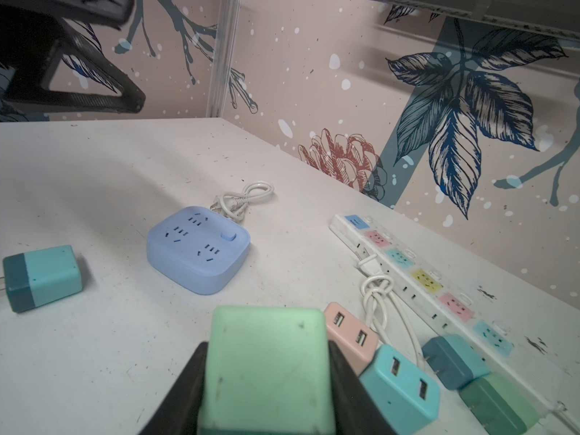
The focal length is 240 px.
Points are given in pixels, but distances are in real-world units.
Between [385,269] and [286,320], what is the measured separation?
31.4 cm

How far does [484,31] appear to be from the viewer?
0.496m

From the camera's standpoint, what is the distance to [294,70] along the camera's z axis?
68.2cm

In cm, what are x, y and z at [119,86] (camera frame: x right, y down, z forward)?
(-12.4, -8.9, 16.5)

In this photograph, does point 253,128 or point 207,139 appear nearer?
point 207,139

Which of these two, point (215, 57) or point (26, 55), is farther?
point (215, 57)

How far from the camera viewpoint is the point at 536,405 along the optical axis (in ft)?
0.856

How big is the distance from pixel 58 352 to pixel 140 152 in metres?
0.362

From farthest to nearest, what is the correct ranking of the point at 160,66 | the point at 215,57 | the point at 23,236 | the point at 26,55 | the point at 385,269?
the point at 215,57 → the point at 160,66 → the point at 385,269 → the point at 23,236 → the point at 26,55

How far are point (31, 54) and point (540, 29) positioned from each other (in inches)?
22.53

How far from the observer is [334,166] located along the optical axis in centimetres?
70.0

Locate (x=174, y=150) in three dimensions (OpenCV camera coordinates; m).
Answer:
(-0.243, -0.130, 0.488)

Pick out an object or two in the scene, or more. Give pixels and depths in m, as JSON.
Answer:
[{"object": "mint plug", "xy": [266, 369], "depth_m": 0.076}]

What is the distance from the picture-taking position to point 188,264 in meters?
0.234

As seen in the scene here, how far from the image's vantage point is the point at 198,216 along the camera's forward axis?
29.7 cm

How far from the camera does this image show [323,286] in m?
0.321

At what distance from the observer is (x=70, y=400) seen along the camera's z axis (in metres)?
0.150

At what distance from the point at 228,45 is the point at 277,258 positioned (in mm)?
703
